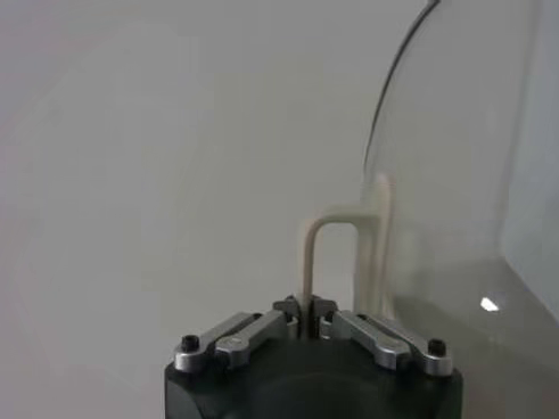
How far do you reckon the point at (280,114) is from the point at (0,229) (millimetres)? 474 millimetres
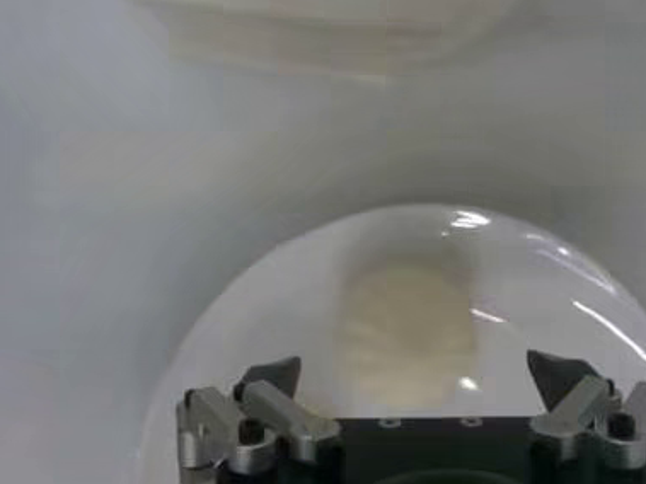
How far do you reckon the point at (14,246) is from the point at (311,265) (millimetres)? 166 millimetres
